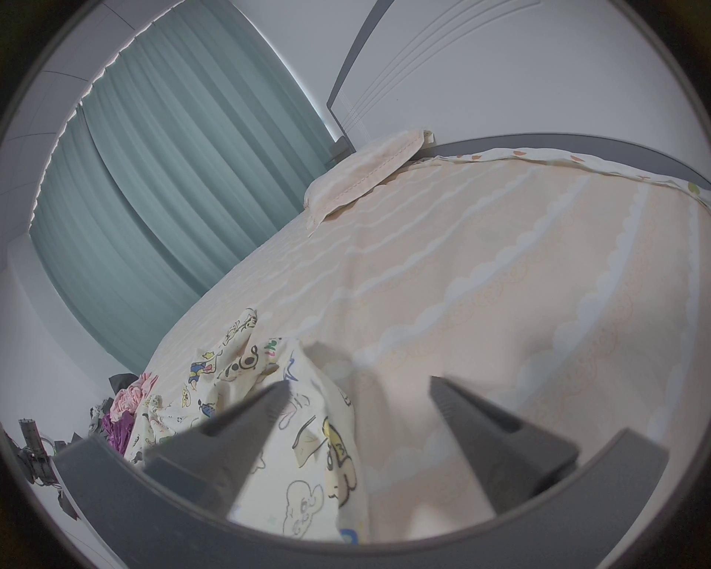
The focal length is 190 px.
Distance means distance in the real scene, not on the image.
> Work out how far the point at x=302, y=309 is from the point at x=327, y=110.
Roughly 50.3 in
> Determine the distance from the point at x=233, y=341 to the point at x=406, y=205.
Roughly 14.2 in
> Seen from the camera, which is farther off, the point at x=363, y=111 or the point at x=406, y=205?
The point at x=363, y=111
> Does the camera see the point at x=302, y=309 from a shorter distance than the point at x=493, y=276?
No
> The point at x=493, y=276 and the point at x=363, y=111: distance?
Roughly 33.4 in
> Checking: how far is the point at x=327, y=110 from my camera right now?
Roughly 35.5 in
